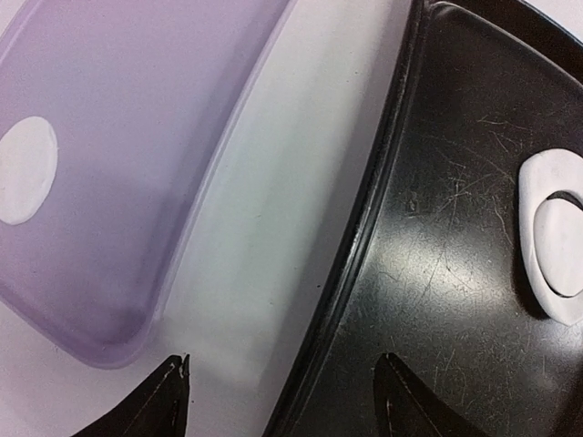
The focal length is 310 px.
In the tool frame, the up-or-down offset from the tool line to the purple tray at (x=137, y=81) is 9.0 cm up.
Straight-line range from the fingertips to the black tray at (x=428, y=286): 8.2 cm.
Aligning the TCP with the purple tray at (x=137, y=81) requires a shift to the left.
Only counting the approach direction, the purple tray at (x=137, y=81) is forward of the fingertip plane by 10.1 cm.
